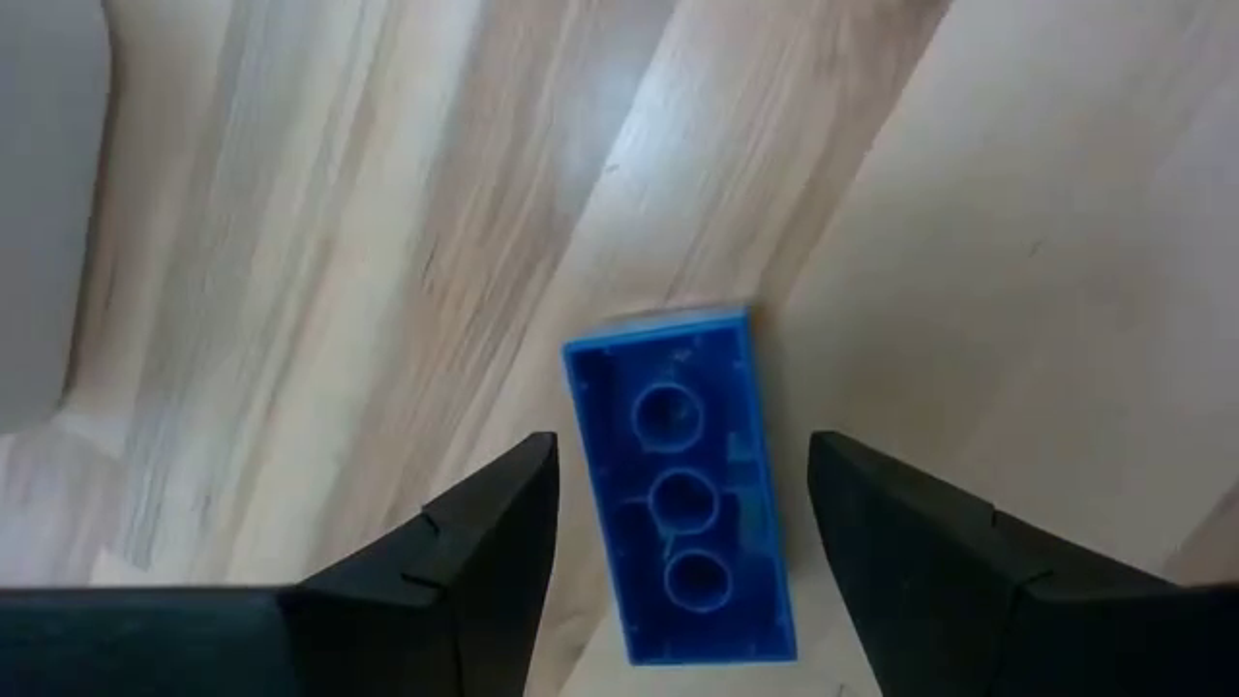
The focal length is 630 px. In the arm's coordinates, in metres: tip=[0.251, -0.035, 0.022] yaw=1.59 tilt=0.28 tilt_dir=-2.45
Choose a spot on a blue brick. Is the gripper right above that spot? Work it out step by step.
Blue brick: at (682, 492)
Going straight down, the gripper lands at: (688, 446)
Error right in the image ≈ -0.001 m
Error up in the image ≈ -0.010 m
Image right, in the arm's axes = (cos(yaw), sin(yaw)) = (cos(1.59), sin(1.59)) = (-0.019, 1.000)
Image up, in the arm's axes = (-sin(yaw), cos(yaw)) = (-1.000, -0.019)
Move = error right × image right + error up × image up = -0.001 × (-0.019, 1.000) + (-0.010) × (-1.000, -0.019) = (0.010, -0.001) m
Target = tip + move = (0.251, -0.035) + (0.010, -0.001) = (0.261, -0.036) m
Distance to move = √(0.010² + (-0.001)²) = 0.010 m
Lined up (within 0.02 m)? 0.010 < 0.02, so yes
